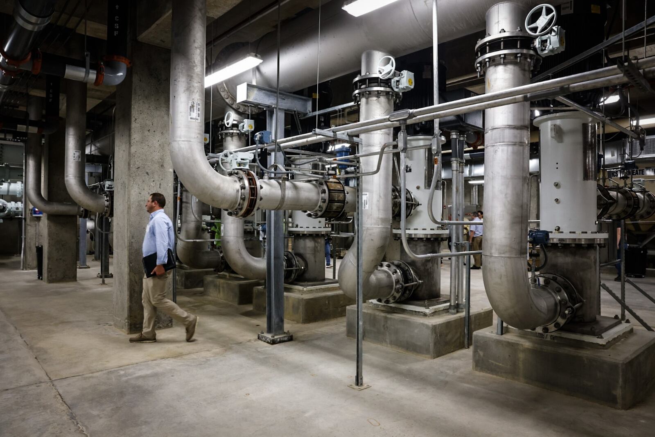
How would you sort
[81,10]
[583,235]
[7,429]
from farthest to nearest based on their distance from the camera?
[81,10], [583,235], [7,429]

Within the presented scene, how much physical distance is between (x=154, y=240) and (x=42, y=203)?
5.32 metres

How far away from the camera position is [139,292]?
4.60 meters

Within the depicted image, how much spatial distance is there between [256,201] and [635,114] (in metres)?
3.81

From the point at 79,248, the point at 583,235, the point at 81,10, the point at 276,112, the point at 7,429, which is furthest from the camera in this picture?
the point at 79,248

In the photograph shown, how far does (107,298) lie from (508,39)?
6.47m

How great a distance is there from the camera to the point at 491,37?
2779mm

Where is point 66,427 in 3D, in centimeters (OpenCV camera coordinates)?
(-151, 121, 245)

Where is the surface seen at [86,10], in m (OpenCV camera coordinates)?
(-2.56, -2.20, 4.49)

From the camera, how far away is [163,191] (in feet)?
15.6

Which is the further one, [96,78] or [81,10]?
[81,10]

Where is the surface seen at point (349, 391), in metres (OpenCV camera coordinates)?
(0.16, 1.23, 2.99)

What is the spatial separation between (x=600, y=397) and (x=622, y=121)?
26.7 feet

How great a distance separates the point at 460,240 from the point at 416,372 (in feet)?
5.23

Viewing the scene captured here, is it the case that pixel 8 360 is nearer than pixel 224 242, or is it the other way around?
pixel 8 360

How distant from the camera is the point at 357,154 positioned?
3283mm

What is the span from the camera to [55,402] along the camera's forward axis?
2.79m

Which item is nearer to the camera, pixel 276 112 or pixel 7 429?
pixel 7 429

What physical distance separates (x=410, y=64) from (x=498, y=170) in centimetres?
252

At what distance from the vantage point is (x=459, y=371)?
11.4 ft

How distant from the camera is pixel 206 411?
2658 mm

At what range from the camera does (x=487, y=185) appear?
2.83m

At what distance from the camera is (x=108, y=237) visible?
26.2 ft
